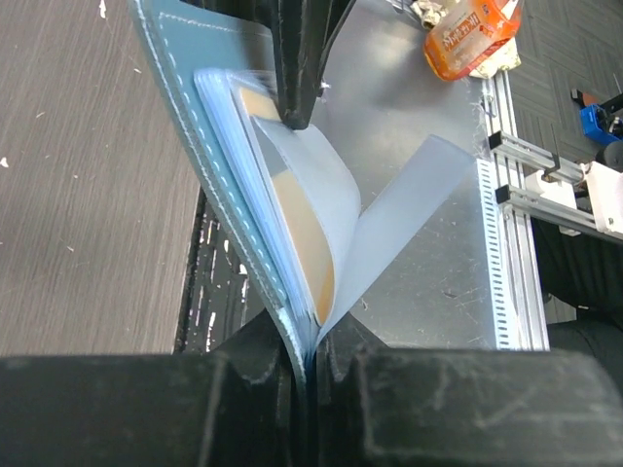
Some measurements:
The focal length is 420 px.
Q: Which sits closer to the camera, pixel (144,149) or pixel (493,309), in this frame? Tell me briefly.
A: pixel (144,149)
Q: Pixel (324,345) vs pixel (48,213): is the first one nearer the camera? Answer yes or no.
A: Yes.
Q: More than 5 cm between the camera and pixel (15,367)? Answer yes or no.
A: No.
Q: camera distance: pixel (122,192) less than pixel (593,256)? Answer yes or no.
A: Yes.
